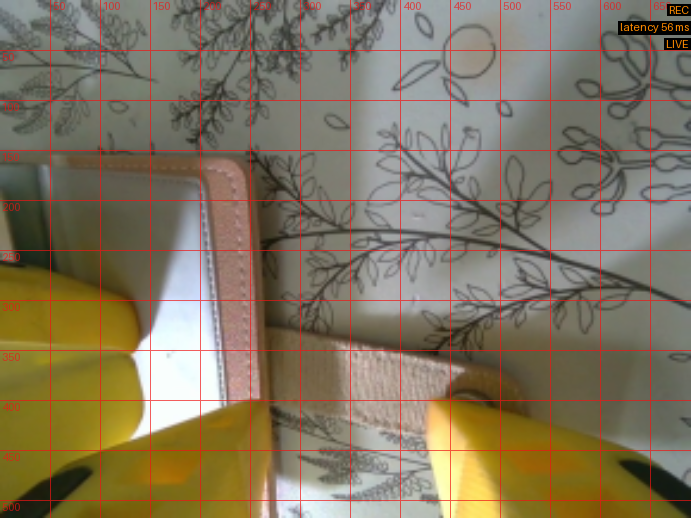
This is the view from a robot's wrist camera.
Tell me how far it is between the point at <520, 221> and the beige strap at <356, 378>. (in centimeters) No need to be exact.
5
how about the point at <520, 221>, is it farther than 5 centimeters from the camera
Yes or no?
yes
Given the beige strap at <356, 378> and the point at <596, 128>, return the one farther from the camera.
beige strap at <356, 378>
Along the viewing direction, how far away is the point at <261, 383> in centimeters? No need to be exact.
10
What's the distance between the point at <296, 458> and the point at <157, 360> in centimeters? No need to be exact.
5
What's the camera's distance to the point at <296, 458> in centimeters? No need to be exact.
11
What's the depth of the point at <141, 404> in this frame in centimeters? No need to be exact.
12
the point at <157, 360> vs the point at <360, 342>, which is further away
point at <157, 360>
